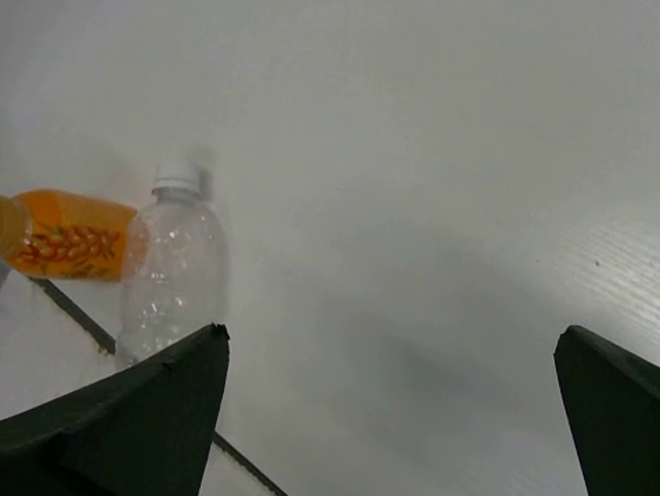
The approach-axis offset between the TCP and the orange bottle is 17 centimeters.
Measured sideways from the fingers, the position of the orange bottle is 23 centimeters left.
